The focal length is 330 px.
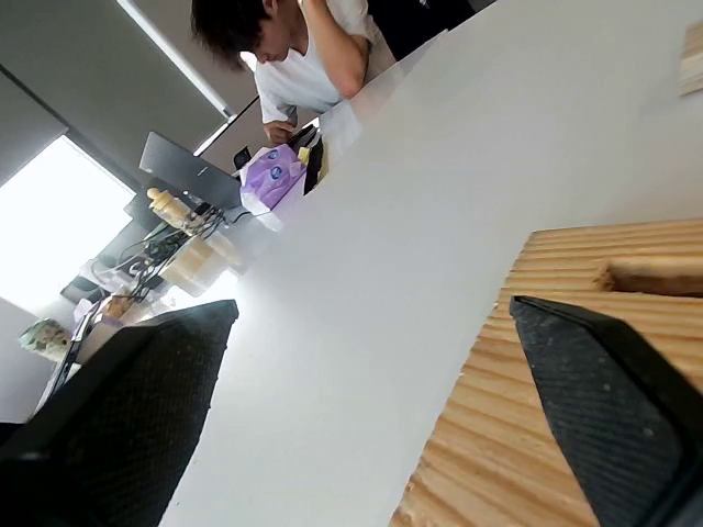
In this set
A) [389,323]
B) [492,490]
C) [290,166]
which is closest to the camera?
[492,490]

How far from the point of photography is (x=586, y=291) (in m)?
0.132

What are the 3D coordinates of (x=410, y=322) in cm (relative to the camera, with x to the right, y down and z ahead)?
(2.9, 2.2, 19.7)

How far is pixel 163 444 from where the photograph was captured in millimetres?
67

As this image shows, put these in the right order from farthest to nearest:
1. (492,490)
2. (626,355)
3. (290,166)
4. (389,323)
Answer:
1. (290,166)
2. (389,323)
3. (492,490)
4. (626,355)

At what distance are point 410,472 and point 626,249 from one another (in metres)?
0.125

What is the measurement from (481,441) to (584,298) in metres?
0.068

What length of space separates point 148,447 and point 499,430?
0.106 metres

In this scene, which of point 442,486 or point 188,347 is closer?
point 188,347

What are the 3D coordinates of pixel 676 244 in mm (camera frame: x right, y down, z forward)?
(116, -15, 122)

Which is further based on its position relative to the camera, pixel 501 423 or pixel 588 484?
pixel 501 423

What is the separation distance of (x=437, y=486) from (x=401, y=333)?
0.288 feet

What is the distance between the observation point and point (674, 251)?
0.121 metres

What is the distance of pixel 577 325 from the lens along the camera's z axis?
2.73 inches

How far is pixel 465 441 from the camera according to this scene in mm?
124

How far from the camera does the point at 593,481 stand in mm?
66

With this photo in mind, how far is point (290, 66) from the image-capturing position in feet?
2.984

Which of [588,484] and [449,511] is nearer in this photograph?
[588,484]

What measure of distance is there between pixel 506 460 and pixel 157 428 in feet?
0.339

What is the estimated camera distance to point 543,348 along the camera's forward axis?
3.28 inches

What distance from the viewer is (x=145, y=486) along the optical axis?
0.062 metres

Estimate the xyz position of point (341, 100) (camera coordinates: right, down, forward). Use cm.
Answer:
(-5.8, -50.9, 91.7)

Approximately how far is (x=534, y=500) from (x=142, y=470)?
4.06 inches
